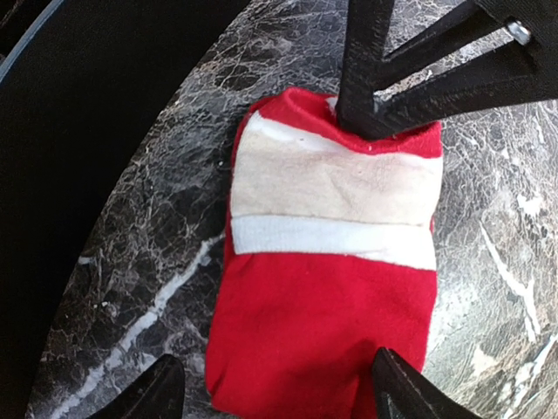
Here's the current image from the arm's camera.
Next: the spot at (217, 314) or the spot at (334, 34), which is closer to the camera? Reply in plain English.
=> That would be the spot at (217, 314).
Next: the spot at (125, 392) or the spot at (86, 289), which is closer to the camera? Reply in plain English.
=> That would be the spot at (125, 392).
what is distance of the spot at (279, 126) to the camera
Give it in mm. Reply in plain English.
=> Roughly 98 mm.
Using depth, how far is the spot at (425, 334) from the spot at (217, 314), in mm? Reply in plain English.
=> The distance is about 76 mm.
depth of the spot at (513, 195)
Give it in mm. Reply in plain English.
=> Around 112 mm.
